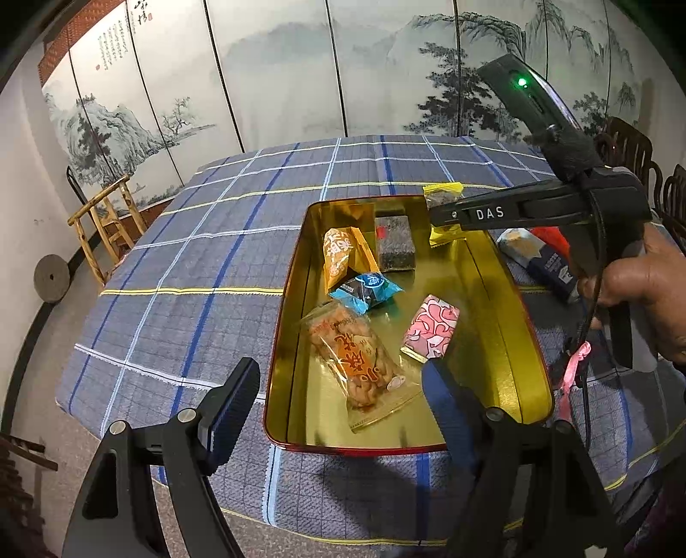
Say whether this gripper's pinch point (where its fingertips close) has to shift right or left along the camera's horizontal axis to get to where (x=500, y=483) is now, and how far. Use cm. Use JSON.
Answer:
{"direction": "right", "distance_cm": 3.9}

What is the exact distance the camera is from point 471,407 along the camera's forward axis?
0.075 metres

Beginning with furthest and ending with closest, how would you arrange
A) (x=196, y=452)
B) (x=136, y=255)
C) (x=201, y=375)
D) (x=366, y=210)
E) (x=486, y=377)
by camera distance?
(x=136, y=255) > (x=366, y=210) > (x=201, y=375) > (x=486, y=377) > (x=196, y=452)

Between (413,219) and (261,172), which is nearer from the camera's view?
(413,219)

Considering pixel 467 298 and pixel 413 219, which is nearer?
pixel 467 298

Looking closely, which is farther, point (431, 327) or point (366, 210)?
point (366, 210)

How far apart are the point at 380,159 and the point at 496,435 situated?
494mm

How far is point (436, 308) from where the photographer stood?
19.3 centimetres

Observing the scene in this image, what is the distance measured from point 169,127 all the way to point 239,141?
1.469 ft

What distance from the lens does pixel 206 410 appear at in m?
0.073

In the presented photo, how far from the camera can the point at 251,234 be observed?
0.338m

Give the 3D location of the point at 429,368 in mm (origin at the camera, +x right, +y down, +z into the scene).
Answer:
(37, 32, 103)

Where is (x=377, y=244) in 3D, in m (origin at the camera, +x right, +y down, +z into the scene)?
(0.035, -0.046, 0.252)

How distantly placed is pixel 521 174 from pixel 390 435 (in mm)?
509

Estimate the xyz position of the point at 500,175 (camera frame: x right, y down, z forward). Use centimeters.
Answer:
(29.3, -21.5, 38.7)

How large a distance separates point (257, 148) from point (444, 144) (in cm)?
91.4

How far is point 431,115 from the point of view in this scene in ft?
2.905

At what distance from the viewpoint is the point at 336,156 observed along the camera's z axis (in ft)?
1.600

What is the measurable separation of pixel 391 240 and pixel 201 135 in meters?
1.294

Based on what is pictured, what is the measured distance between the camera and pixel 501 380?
17.0 centimetres

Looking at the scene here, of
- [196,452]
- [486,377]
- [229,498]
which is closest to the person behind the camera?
[196,452]

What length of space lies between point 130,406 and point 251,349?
153 mm

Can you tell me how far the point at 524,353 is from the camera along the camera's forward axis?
0.152 meters

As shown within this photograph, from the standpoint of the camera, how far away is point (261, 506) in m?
0.132

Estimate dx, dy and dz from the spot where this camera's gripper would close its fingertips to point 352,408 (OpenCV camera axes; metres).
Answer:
(0.008, 0.049, 0.047)

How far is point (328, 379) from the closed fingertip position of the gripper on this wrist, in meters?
0.073

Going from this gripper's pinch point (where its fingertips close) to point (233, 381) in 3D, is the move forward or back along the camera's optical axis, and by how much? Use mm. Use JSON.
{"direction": "back", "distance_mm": 41}
